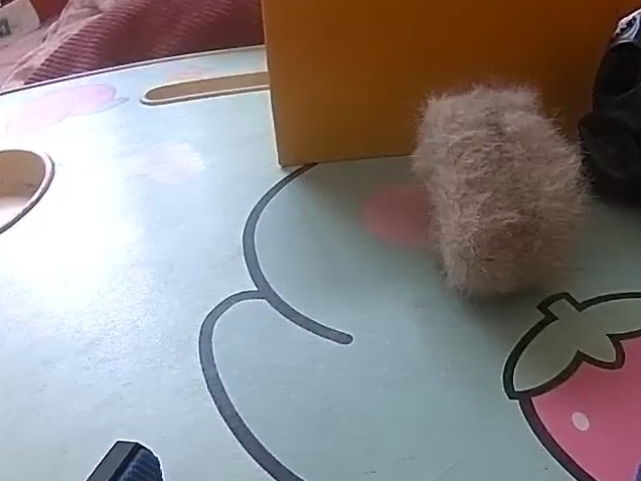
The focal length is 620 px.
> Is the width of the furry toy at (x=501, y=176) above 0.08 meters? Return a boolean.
false
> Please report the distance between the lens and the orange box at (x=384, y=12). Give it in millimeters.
Somewhere near 175 millimeters.
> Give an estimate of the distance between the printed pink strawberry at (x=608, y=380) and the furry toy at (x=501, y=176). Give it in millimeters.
Close to 55 millimeters.
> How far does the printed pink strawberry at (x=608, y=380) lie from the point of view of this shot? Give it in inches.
5.6 inches.
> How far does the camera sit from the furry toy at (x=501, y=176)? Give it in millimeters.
It's about 144 millimeters away.
